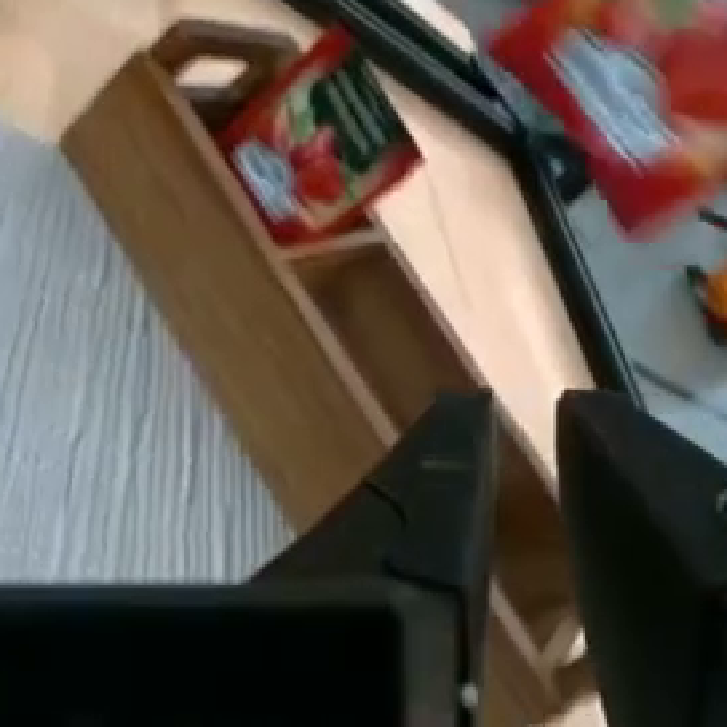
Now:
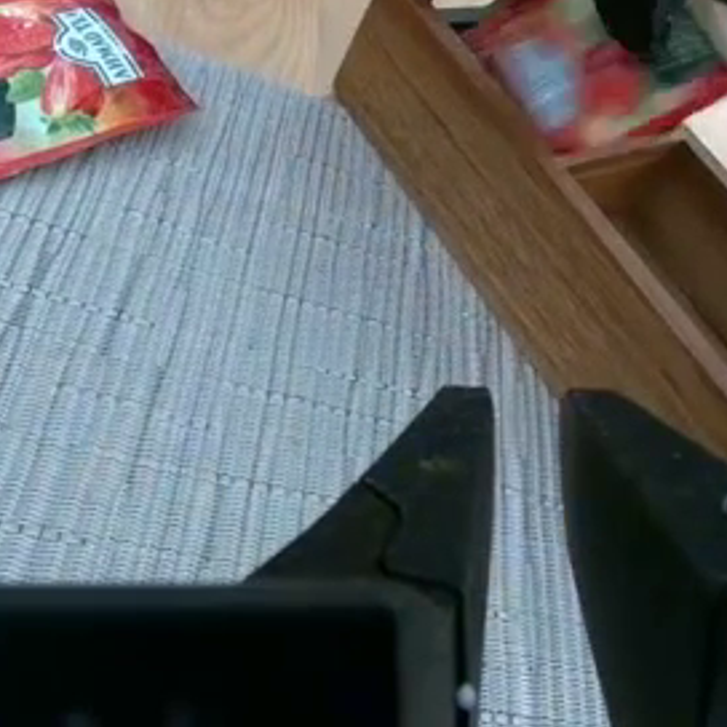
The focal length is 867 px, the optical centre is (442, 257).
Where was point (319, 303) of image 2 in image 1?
[44, 360]
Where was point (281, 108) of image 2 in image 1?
[14, 154]
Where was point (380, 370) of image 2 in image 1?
[102, 430]
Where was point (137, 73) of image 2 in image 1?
out of view
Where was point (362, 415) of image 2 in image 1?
[84, 473]
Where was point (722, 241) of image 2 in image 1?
[406, 328]
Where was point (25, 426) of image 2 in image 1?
out of view
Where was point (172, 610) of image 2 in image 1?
on the gripper
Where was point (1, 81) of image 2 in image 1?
out of view
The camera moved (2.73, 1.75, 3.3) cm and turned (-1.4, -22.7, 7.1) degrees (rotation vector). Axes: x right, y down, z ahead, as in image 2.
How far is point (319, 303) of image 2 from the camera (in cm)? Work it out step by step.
In image 1: (44, 360)
Lens distortion: small
Without the rotation = (44, 360) rotated by (1.4, 22.7, -7.1) degrees = (425, 354)
Shift in x = 425 − 319 = 106 px
Pixels from centre = 425 − 442 = -17 px
Depth = (focal length × move right − pixels from centre × move ahead) / shift = (867 × 2.73 − (-17) × 3.3) / 106 = (2366.91 − (-56.1)) / 106 = 2423.01 / 106 = 22.9 cm
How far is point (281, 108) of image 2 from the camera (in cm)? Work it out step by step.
In image 1: (14, 154)
Lens distortion: small
Without the rotation = (14, 154) rotated by (1.4, 22.7, -7.1) degrees = (377, 172)
Shift in x = 377 − 281 = 96 px
Pixels from centre = 377 − 442 = -65 px
Depth = (focal length × move right − pixels from centre × move ahead) / shift = (867 × 2.73 − (-65) × 3.3) / 96 = (2366.91 − (-214.5)) / 96 = 2581.41 / 96 = 26.9 cm
